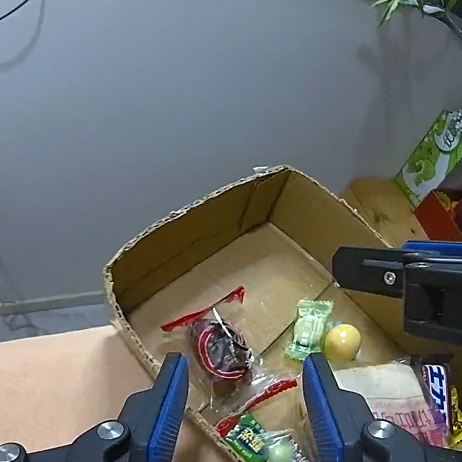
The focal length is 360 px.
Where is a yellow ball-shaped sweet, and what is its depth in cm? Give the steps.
Location: (344, 341)
Edges: (337, 362), (347, 324)
Size in pixels = √((347 - 337)² + (362 - 324)²) = 39 px
Physical size ≈ 2.7 cm
Depth = focal length · physical size / size in pixels = 360 · 2.7 / 39 = 24.9 cm
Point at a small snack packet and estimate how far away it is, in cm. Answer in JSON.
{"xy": [311, 321], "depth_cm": 24.8}
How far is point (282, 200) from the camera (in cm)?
27.6
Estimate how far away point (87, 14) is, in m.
0.330
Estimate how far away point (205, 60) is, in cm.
45.1
